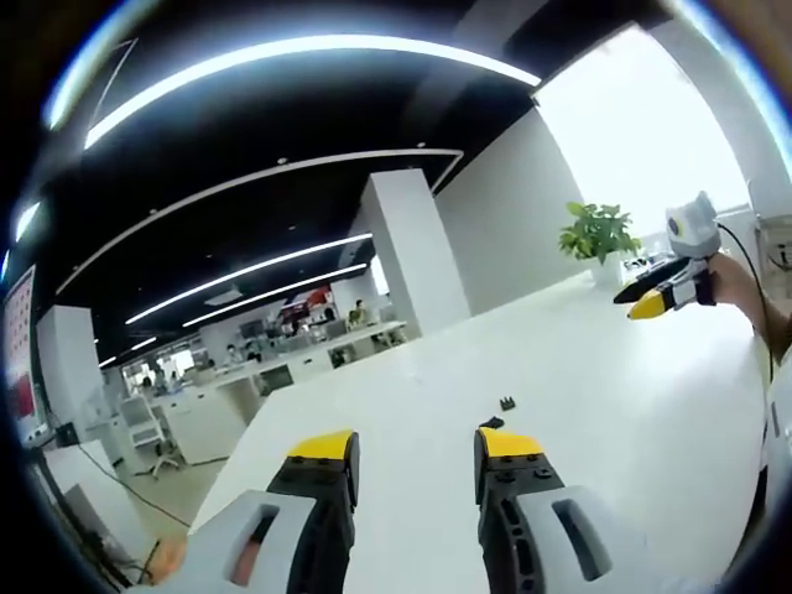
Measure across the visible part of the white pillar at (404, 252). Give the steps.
Physical size ~ 89.8 cm
Edge pixels: (381, 260), (447, 238)
Apparent size = sqrt((447 - 381)**2 + (260 - 238)**2) = 70 px
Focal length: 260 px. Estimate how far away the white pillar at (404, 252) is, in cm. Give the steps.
Depth = focal length * physical size / apparent size = 260 * 89.8 / 70 = 333.5 cm
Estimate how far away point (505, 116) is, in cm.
229.6
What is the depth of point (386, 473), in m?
0.263
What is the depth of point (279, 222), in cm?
344.3
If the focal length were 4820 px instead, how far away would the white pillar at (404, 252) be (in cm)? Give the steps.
Depth = focal length * physical size / apparent size = 4820 * 89.8 / 70 = 6183.4 cm
